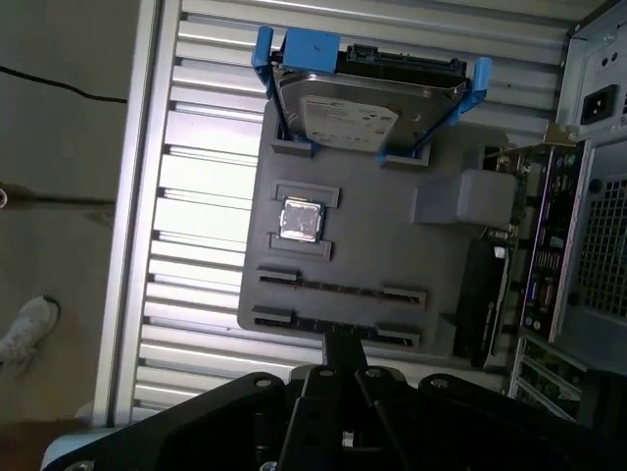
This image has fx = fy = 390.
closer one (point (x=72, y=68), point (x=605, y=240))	point (x=605, y=240)
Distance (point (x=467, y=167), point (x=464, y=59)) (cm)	10
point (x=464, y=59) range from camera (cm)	34
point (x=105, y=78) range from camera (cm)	113
